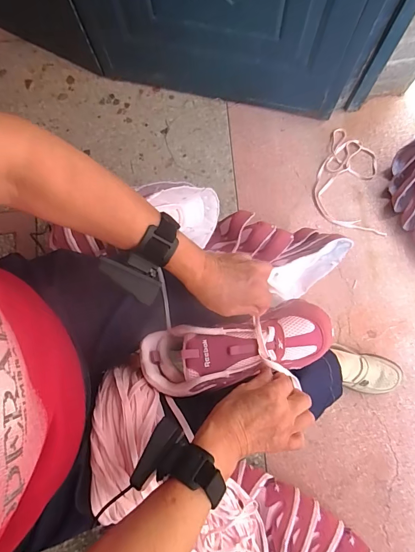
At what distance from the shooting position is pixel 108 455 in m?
0.422

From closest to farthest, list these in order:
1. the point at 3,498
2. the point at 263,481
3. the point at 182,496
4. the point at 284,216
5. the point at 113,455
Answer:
the point at 3,498 → the point at 182,496 → the point at 113,455 → the point at 263,481 → the point at 284,216

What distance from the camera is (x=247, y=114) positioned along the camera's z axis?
3.356ft

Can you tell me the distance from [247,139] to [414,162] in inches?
16.91

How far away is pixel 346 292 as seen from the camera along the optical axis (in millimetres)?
940

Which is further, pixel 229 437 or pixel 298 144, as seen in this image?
pixel 298 144

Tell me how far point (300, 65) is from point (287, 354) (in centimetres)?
71.4

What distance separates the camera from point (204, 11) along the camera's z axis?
2.489ft

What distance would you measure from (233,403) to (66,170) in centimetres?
28.4

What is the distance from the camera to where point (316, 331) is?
1.551ft

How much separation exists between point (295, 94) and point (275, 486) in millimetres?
937

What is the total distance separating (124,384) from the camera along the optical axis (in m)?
0.471

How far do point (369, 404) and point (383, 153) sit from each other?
682 mm

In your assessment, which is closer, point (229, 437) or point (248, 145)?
point (229, 437)

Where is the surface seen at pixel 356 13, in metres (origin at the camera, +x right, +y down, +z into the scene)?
(0.300, -0.530, 0.732)

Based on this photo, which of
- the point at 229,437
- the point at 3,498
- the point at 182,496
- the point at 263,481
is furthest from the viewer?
the point at 263,481

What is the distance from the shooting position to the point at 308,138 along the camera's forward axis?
3.343ft

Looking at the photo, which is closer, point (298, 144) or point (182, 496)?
point (182, 496)

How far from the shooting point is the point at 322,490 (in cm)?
84.4

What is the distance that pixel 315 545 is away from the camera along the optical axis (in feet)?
2.334

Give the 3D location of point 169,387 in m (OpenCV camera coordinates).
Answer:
(-0.050, 0.148, 0.482)

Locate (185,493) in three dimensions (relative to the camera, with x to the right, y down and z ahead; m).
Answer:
(-0.020, 0.196, 0.327)

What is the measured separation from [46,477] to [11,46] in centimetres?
125.4
